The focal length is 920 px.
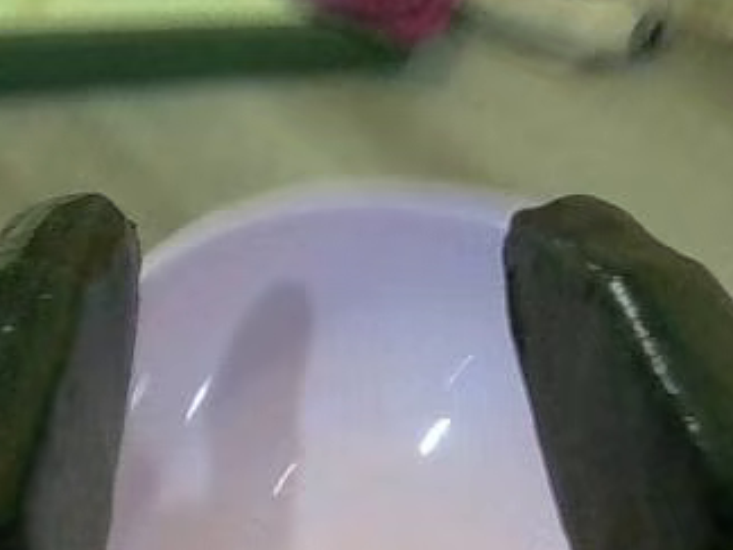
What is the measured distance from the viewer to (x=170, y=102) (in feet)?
1.031

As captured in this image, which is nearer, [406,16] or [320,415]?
[320,415]

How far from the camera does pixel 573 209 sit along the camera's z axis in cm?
9.7

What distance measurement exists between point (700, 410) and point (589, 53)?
37.4 centimetres

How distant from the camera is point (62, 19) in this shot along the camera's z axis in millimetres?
292

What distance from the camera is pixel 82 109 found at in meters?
0.299

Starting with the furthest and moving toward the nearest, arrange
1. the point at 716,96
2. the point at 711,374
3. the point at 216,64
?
the point at 716,96
the point at 216,64
the point at 711,374

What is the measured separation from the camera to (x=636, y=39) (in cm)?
42.1

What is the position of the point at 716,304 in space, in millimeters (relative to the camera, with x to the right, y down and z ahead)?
(27, 2, 75)

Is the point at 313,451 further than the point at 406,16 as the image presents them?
No

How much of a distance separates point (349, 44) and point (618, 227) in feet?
0.942

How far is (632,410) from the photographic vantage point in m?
0.071

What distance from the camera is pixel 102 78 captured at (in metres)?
0.306

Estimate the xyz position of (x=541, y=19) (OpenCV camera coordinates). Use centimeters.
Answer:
(8.0, -11.7, 41.5)

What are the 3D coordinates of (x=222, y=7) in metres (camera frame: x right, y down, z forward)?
(-0.054, -0.101, 0.334)

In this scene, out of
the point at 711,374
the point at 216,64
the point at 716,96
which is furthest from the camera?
the point at 716,96

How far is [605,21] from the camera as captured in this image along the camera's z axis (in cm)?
41.4

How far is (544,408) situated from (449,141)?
251mm

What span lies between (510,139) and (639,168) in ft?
0.166

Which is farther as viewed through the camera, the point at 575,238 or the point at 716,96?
the point at 716,96

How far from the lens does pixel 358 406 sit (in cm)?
21.1

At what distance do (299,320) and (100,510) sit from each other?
0.480ft
